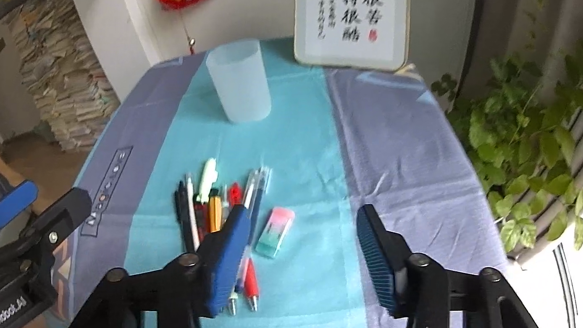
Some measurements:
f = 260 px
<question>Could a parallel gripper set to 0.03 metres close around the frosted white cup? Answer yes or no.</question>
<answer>no</answer>
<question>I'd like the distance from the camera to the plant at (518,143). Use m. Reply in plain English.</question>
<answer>The camera sees the plant at (518,143) at a depth of 0.412 metres.</answer>
